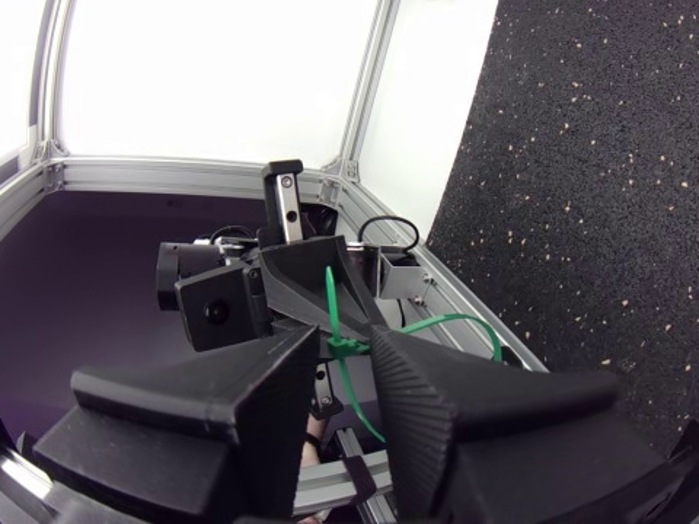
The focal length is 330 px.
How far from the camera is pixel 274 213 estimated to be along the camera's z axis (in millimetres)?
188

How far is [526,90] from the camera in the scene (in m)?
0.32

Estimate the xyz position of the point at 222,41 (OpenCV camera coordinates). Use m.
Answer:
(-0.271, -0.463, 0.548)

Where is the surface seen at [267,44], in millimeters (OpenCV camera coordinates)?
(-179, -468, 587)

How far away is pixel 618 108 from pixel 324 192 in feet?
2.14

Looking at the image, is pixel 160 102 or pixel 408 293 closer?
pixel 408 293

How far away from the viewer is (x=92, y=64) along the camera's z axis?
451 mm

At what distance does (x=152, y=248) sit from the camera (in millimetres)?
2123

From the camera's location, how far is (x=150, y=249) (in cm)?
210.5

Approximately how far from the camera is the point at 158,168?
1.999 feet

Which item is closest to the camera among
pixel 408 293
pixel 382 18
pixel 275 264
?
pixel 275 264

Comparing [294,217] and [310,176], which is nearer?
[294,217]

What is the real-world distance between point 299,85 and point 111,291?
1.75m

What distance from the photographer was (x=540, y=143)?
1.027 ft

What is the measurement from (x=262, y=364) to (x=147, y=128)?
29.39 inches

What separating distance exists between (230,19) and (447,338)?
2.400 feet

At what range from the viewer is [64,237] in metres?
1.86

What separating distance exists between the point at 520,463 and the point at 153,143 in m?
0.79

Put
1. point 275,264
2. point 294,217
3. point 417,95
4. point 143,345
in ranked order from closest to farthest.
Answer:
point 275,264
point 294,217
point 417,95
point 143,345

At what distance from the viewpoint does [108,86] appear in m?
0.50

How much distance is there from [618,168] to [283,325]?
0.32 meters

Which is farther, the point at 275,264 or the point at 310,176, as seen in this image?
the point at 310,176

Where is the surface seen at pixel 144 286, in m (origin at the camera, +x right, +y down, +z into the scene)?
(-1.270, 0.164, 1.777)
